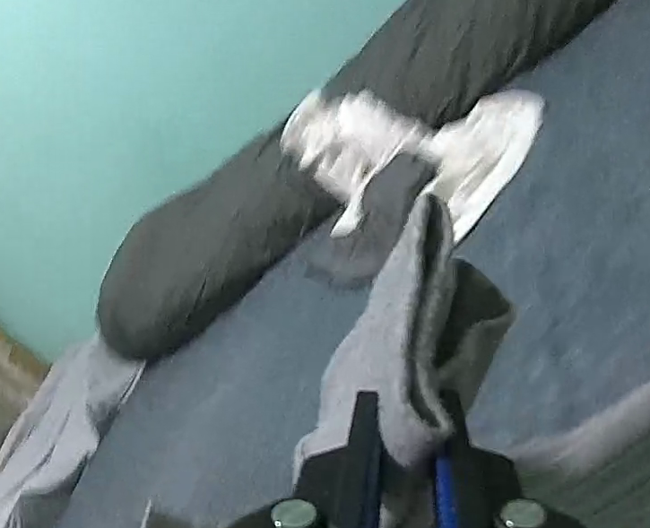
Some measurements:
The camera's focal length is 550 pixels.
The grey garment at pixel column 417, row 298 to pixel column 173, row 290, how far? A rough figure will do.
=> 105 cm
Pixel column 316, row 384 to pixel column 3, row 369, how far? A rough figure will do.
=> 176 cm
Pixel column 286, row 154 to pixel column 519, row 362, how far? A rough figure will do.
=> 70 cm
Pixel column 629, row 307 to pixel column 507, row 87, how far? A rough figure will do.
=> 55 cm
Distance from camera to pixel column 507, row 87 minus distance to the grey garment at pixel column 417, row 298: what is it? A rough figure will do.
=> 64 cm
What is the distance between the camera and pixel column 629, row 307? A rough figure will do.
=> 29 cm
please estimate depth for pixel column 286, row 154
A rough figure will do.
=> 96 cm
What's the camera depth reading for pixel column 519, row 362? A rough figure will do.
=> 34 cm
